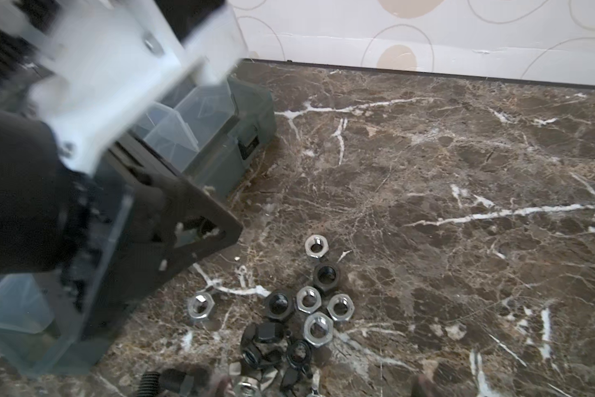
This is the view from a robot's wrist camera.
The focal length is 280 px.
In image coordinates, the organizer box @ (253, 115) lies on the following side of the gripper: left.
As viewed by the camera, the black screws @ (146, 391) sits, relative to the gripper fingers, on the left.
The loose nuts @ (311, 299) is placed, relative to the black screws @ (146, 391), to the right in this shot.
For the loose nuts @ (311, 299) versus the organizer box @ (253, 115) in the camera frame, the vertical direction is down.
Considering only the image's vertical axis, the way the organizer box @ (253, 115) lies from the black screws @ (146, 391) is up.
